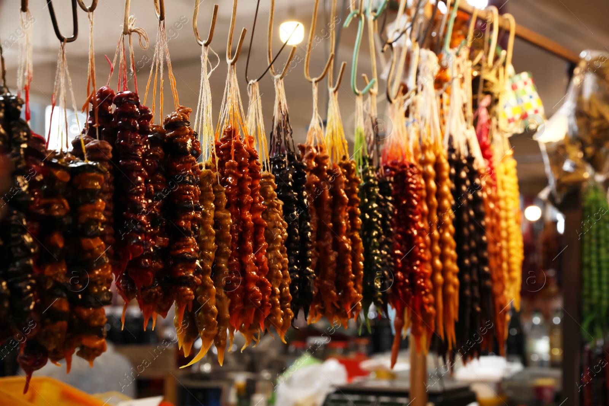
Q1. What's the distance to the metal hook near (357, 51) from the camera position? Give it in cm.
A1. 112.4

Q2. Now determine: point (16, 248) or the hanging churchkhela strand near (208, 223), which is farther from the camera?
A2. hanging churchkhela strand near (208, 223)

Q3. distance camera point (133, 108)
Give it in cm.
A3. 79.1

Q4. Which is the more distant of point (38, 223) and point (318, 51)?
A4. point (318, 51)

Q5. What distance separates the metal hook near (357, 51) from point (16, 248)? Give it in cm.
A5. 57.7

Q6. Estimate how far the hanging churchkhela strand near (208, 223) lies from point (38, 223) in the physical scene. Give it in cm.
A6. 17.4

